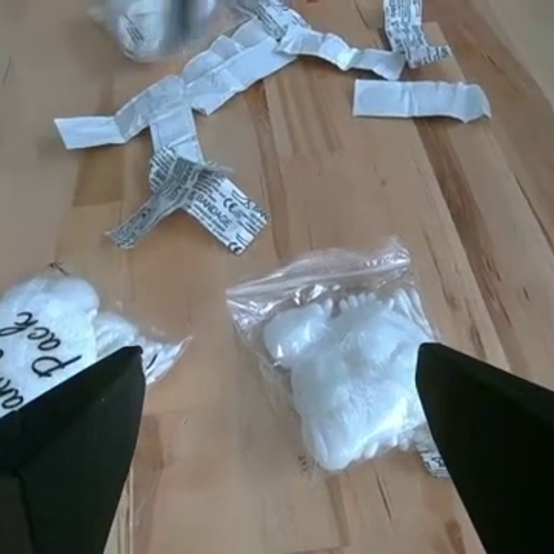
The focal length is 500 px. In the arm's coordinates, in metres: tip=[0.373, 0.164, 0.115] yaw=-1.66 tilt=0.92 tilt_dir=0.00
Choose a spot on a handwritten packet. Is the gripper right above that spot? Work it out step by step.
Handwritten packet: pixel (33, 354)
Going straight down, the gripper lands at: (299, 471)
Gap right in the picture ≈ -0.112 m
Gap up in the picture ≈ 0.043 m
Picture right, in the arm's axes = (cos(yaw), sin(yaw)) = (cos(-1.66), sin(-1.66)) = (-0.089, -0.996)
Picture up, in the arm's axes = (-sin(yaw), cos(yaw)) = (0.996, -0.089)
Move = gap right × picture right + gap up × picture up = -0.112 × (-0.089, -0.996) + 0.043 × (0.996, -0.089) = (0.053, 0.108) m
Target = tip + move = (0.373, 0.164) + (0.053, 0.108) = (0.426, 0.272) m
Length of the move = √(0.053² + 0.108²) = 0.120 m
Lined up (within 0.02 m)? 0.120 ≥ 0.02, so no
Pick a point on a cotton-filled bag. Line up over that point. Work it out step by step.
Cotton-filled bag: pixel (339, 362)
Going straight down, the gripper lands at: (299, 471)
Gap right in the picture ≈ 0.021 m
Gap up in the picture ≈ 0.040 m
Picture right, in the arm's axes = (cos(yaw), sin(yaw)) = (cos(-1.66), sin(-1.66)) = (-0.089, -0.996)
Picture up, in the arm's axes = (-sin(yaw), cos(yaw)) = (0.996, -0.089)
Move = gap right × picture right + gap up × picture up = 0.021 × (-0.089, -0.996) + 0.040 × (0.996, -0.089) = (0.038, -0.024) m
Target = tip + move = (0.373, 0.164) + (0.038, -0.024) = (0.411, 0.140) m
Length of the move = √(0.038² + (-0.024)²) = 0.045 m
Already lined up (within 0.02 m)? 0.045 ≥ 0.02, so no
